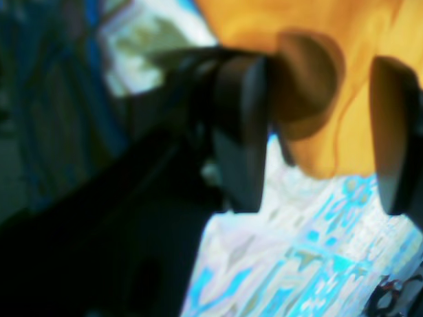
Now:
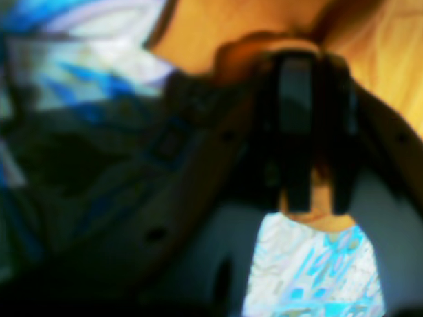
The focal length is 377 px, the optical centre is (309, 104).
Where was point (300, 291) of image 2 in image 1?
[315, 234]
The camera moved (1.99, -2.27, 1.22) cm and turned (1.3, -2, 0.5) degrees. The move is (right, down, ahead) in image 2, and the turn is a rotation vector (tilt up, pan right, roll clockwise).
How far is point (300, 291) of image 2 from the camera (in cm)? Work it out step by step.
Match in image 1: (315, 234)
Lens distortion: small
Corrected for the turn = (315, 234) rotated by (-1.3, 2, -0.5) degrees = (329, 244)
Shift in y = 244 - 291 = -47 px
Pixels from centre = 244 - 104 = 140 px
Depth = (focal length * move down - pixels from centre * move ahead) / shift = (377 * (-2.27) - 140 * 1.22) / (-47) = (-855.79 - 170.8) / (-47) = -1026.59 / (-47) = 21.8 cm
